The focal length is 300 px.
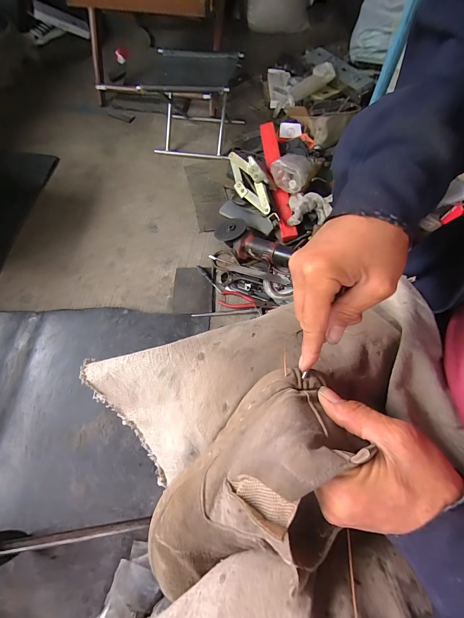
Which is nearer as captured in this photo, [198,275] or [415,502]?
[415,502]

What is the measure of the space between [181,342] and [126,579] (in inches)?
19.91

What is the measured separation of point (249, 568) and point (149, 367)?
0.190 metres

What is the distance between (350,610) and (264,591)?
0.201ft

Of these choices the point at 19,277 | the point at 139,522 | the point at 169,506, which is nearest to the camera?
the point at 169,506

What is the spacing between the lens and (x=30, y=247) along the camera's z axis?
2.885ft

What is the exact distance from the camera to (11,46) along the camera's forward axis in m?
1.038

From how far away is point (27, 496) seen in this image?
1.954 ft

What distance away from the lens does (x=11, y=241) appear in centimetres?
85.6

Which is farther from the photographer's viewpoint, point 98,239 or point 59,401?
point 98,239

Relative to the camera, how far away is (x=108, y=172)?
1.056 metres

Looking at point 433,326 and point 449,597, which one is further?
point 433,326

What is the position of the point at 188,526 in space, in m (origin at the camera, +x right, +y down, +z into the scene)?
(-0.037, 0.186, 0.256)

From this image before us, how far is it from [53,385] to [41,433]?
0.345ft

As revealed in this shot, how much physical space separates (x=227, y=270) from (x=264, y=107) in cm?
69.6

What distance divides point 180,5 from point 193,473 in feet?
3.513

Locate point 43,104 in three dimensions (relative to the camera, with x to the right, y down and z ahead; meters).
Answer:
(-0.689, -0.749, 1.094)

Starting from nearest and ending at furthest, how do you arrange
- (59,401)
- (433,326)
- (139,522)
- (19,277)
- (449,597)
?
1. (449,597)
2. (433,326)
3. (139,522)
4. (59,401)
5. (19,277)

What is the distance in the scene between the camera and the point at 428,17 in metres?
0.255

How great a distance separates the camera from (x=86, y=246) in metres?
0.900

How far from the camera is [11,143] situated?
1058 mm

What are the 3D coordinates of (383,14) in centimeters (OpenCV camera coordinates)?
(43.0, -83.7, 85.0)

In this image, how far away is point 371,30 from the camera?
0.897 meters
